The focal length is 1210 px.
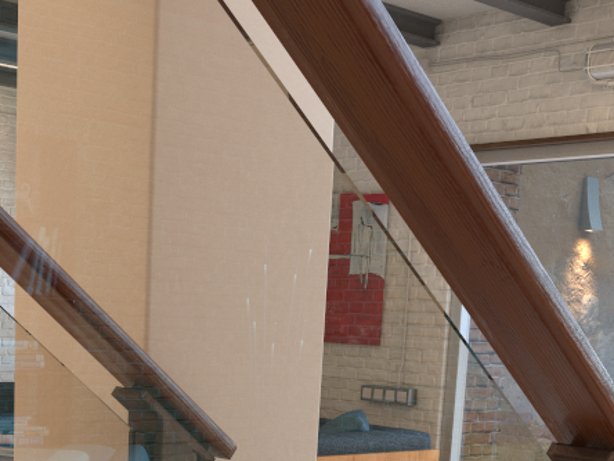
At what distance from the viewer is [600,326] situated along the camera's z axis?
6800mm

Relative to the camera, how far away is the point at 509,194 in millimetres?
7339

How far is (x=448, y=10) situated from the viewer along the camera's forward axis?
295 inches

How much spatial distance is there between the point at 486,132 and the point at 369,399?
6352 mm

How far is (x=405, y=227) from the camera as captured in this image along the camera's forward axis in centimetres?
775

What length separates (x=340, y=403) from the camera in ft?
3.67

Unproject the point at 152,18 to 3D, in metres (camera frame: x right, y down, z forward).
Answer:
(-0.12, -0.16, 0.98)

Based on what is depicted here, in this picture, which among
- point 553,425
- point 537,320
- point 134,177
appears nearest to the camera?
point 134,177

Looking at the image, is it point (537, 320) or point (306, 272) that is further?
point (537, 320)

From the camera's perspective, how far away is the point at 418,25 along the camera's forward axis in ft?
25.0

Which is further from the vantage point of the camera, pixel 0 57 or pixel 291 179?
pixel 291 179

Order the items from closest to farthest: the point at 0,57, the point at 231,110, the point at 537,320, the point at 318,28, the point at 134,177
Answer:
the point at 0,57
the point at 134,177
the point at 231,110
the point at 318,28
the point at 537,320

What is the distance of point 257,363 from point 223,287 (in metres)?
0.08

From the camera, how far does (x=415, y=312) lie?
119 centimetres

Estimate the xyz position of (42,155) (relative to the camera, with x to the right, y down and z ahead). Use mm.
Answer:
(-192, -53, 903)

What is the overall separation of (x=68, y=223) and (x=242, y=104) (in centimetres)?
20

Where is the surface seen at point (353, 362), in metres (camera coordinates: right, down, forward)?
(0.04, 0.12, 1.13)

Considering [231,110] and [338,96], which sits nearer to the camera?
[231,110]

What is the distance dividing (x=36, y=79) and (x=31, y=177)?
0.22 ft

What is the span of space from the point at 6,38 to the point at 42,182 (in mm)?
98

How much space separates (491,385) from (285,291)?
316 millimetres

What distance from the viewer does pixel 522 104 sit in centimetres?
723

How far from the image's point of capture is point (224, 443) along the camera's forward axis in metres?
1.02
